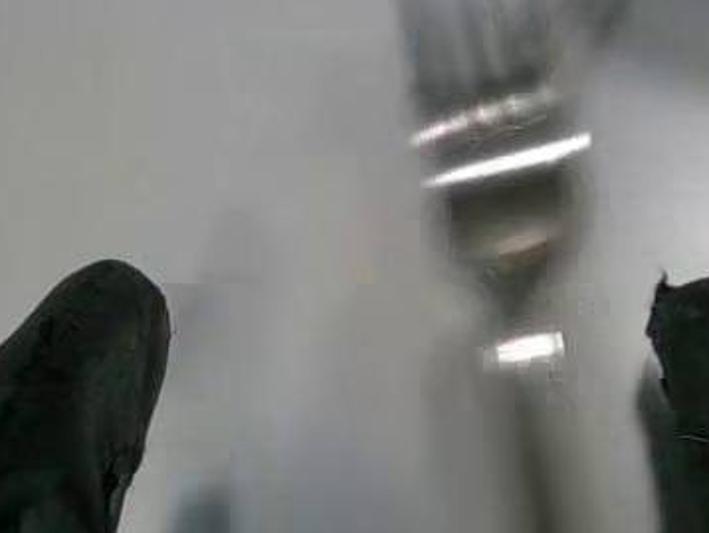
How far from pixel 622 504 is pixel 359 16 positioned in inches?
4.10

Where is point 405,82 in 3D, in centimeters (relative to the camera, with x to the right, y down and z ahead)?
(0.9, -3.4, 14.7)

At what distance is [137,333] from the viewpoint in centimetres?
9.1

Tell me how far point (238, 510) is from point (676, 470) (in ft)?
0.205

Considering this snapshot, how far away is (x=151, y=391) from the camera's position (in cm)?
9.7

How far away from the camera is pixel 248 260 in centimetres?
14.4

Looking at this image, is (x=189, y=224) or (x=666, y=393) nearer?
(x=666, y=393)

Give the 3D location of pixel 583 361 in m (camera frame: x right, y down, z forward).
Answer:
(0.032, 0.013, 0.112)

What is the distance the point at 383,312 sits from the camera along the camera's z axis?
128mm

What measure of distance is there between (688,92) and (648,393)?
0.164 feet

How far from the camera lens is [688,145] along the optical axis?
0.402ft

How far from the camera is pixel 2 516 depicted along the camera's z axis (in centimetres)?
6.4

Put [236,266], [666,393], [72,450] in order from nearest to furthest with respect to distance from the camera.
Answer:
[72,450] < [666,393] < [236,266]

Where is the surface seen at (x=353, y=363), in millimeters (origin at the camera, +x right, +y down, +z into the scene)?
(0, 15, 126)

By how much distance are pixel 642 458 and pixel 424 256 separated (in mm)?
46

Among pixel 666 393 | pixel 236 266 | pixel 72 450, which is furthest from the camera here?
pixel 236 266

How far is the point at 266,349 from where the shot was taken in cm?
13.3

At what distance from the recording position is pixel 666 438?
10.4 cm

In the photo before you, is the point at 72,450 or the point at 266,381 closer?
the point at 72,450

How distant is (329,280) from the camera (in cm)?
13.5

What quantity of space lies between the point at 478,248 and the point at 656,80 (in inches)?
1.58

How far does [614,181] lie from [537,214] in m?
0.013
